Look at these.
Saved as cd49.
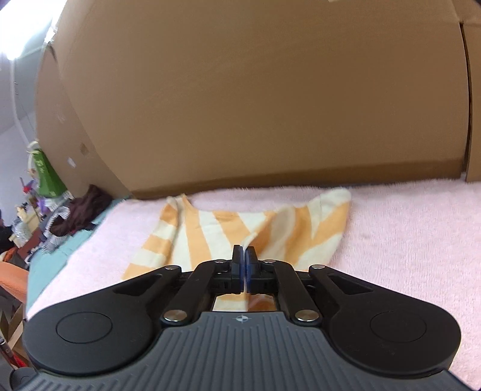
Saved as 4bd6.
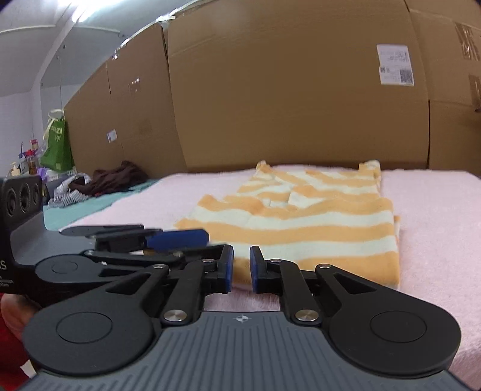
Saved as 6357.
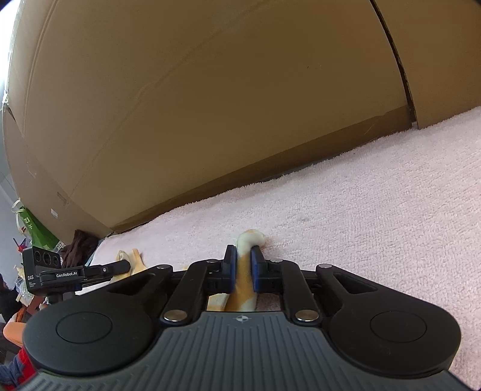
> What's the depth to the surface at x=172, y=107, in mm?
It's roughly 220 mm from the lens.
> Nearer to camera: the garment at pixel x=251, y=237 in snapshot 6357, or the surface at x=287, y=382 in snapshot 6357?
That's the surface at x=287, y=382 in snapshot 6357.
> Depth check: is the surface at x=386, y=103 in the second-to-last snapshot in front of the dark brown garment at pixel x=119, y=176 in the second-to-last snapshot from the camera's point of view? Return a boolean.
True
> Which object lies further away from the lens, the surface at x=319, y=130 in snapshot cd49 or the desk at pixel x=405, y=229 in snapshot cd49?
The surface at x=319, y=130 in snapshot cd49 is more distant.
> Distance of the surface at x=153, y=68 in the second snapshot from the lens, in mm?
Somewhere near 556 mm.
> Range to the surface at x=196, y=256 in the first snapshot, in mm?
It's roughly 195 mm from the lens.
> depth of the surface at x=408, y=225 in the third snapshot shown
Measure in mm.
Roughly 104 mm.
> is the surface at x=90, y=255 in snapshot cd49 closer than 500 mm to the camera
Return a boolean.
True
